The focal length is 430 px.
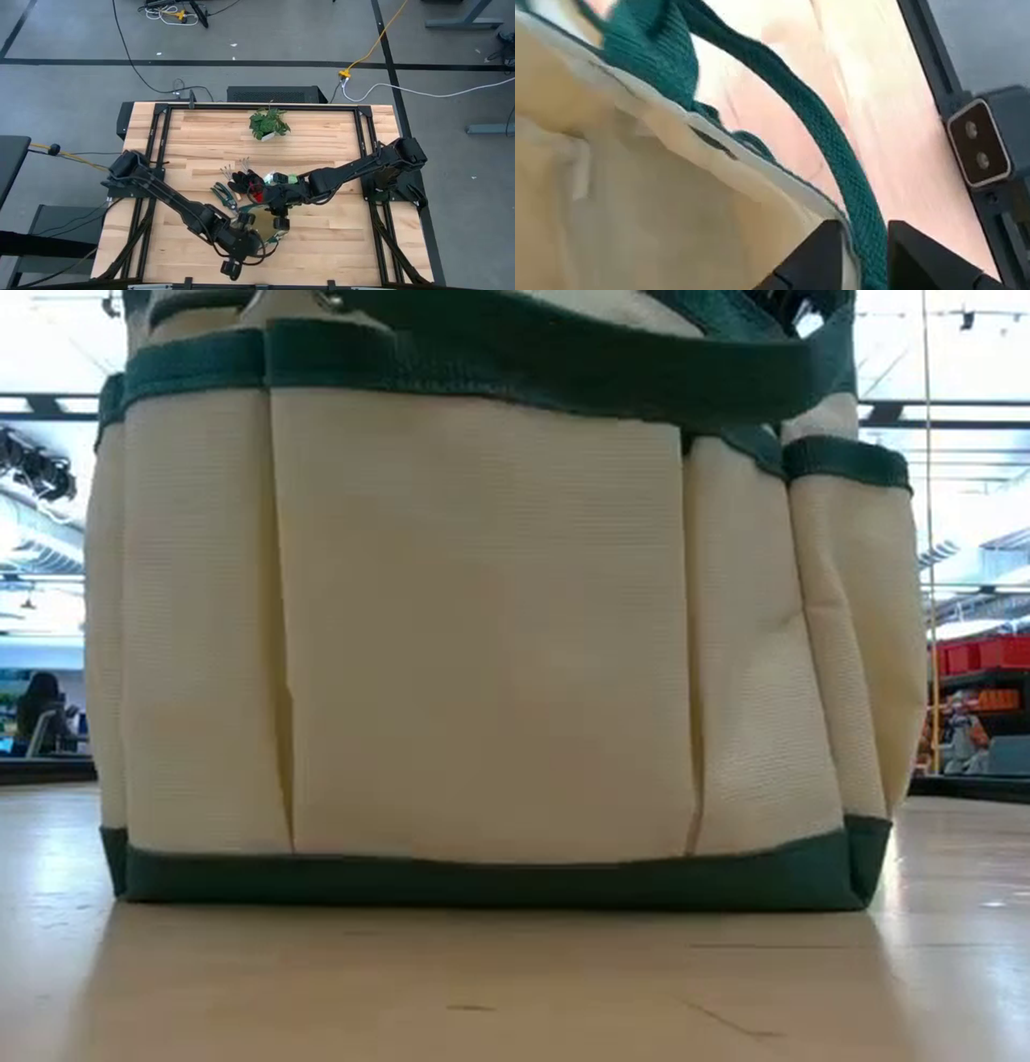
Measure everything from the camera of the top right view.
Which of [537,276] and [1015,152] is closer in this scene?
[1015,152]

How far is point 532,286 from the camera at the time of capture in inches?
9.41

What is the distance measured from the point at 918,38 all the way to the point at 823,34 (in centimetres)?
6.3

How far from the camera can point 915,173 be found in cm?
25.2

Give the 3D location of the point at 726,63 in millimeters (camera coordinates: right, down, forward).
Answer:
(-27, -50, 272)

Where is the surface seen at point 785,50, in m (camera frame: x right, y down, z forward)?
(0.009, -0.060, 0.276)

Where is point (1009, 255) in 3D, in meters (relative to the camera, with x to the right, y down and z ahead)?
(0.142, 0.066, 0.235)

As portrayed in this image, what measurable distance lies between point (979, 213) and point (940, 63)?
0.100 meters

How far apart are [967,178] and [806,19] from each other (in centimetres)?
14.4

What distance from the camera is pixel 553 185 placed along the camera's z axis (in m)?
0.250

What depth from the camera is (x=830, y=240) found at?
0.090m

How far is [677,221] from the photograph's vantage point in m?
0.241

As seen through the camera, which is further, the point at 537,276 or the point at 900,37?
the point at 900,37

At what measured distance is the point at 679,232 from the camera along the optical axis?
0.240m

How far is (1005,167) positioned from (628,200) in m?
0.203

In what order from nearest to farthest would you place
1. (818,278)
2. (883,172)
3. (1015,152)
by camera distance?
(818,278), (1015,152), (883,172)

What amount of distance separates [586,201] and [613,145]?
1.35 inches

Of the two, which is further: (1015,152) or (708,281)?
(708,281)

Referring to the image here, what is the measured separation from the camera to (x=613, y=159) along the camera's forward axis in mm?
250

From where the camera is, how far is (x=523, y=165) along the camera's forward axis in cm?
25.0

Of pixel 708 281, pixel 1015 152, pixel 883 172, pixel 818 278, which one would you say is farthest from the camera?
pixel 883 172

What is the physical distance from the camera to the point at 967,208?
24.4 centimetres

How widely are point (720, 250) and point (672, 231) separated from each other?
28 mm
